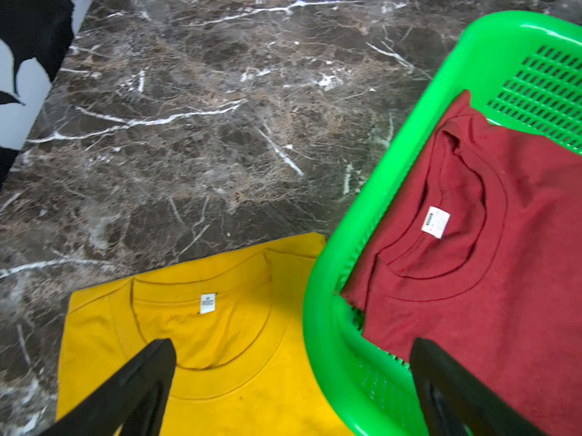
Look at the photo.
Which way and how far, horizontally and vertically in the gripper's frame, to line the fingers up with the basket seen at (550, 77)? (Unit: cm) Right 25.6 centimeters and up 9.0 centimeters.
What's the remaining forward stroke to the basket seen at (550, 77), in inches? 8.2 inches.
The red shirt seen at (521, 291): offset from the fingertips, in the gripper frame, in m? Right 0.200 meters, down 0.066 meters and forward 0.098 meters.
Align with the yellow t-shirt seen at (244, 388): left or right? Left.
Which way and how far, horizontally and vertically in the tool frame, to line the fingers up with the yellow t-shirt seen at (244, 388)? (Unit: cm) Left 4.1 centimeters and down 13.5 centimeters.
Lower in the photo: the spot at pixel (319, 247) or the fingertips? The fingertips.
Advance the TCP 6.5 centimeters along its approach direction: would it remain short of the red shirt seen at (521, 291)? Yep.
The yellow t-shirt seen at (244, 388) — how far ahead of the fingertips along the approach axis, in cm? 6.2 centimeters.
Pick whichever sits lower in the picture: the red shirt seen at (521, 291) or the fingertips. The fingertips.
